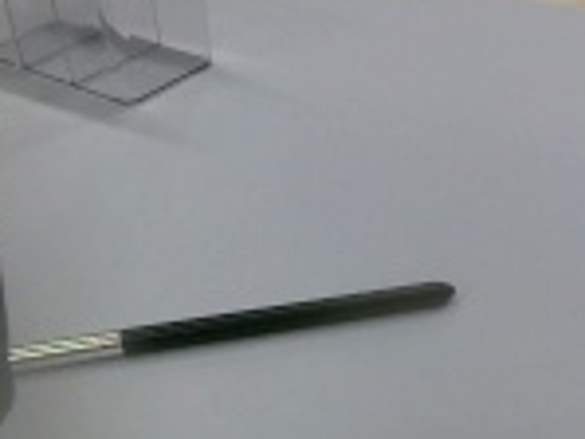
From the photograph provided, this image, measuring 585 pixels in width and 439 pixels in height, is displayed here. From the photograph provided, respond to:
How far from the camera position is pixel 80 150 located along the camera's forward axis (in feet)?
1.22

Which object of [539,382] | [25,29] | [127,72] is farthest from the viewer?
[25,29]

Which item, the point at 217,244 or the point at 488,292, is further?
the point at 217,244

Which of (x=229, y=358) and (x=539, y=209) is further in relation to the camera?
(x=539, y=209)

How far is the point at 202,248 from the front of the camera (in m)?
0.30

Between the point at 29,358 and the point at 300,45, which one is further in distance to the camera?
the point at 300,45

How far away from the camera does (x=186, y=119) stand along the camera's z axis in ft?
1.27

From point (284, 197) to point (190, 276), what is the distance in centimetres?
5.4

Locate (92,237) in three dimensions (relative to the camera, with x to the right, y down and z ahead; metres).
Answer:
(-0.073, 0.006, 0.317)

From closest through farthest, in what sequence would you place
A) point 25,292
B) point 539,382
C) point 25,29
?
point 539,382
point 25,292
point 25,29

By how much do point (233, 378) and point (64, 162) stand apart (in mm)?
157

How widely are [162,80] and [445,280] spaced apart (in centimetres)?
19.7

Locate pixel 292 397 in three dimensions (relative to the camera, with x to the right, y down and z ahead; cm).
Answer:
(0.0, 5.0, 24.0)

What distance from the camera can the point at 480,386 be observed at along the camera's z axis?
235 millimetres

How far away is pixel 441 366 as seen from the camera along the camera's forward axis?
243 millimetres

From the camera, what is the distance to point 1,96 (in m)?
0.43

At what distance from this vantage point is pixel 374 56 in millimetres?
422

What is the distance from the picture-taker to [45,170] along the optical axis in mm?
361

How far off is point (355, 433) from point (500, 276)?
7.8cm

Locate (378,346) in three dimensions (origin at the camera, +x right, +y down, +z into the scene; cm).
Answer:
(2.6, 3.8, 25.3)

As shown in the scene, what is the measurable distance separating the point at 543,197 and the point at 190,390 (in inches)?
5.74

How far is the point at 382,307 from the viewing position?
26.4cm

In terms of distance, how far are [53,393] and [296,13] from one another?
29.3 cm
